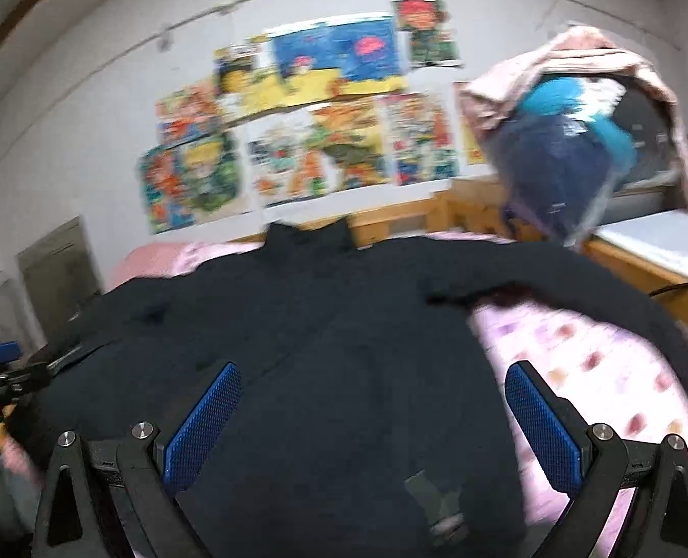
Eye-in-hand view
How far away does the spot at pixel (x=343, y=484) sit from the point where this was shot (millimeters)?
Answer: It's roughly 127 millimeters from the lens.
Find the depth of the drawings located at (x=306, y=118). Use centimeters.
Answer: Roughly 109.1 centimeters.
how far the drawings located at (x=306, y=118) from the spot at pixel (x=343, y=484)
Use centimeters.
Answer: Roughly 121.0 centimeters.
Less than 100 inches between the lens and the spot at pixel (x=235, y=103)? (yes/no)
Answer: yes
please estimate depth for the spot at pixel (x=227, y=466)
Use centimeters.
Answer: About 13.7 centimeters.
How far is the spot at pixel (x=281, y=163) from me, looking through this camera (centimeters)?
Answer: 114.7 centimeters, roughly.
